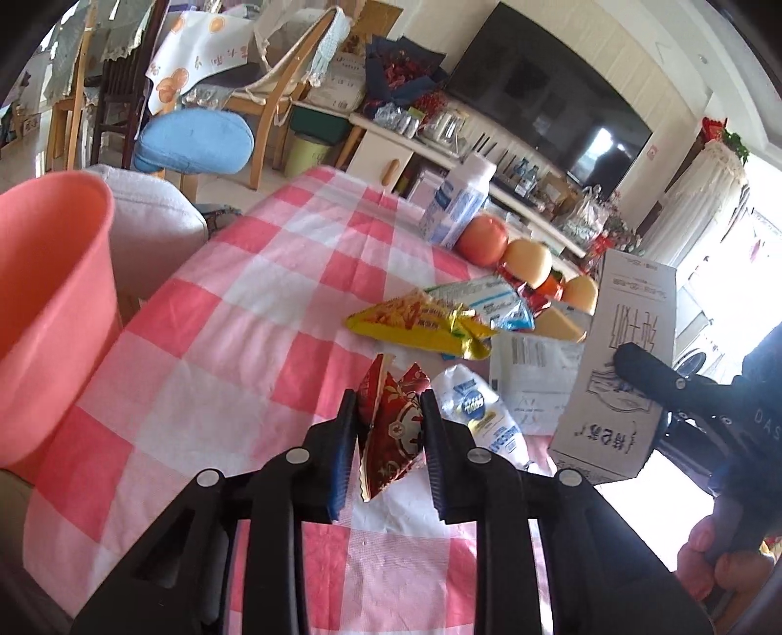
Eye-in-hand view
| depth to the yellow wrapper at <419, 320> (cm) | 19.8 |
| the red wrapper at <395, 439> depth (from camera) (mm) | 101 |
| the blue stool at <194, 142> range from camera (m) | 0.396 |
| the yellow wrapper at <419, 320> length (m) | 0.096 |
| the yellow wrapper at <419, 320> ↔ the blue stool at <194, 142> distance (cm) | 55.5 |
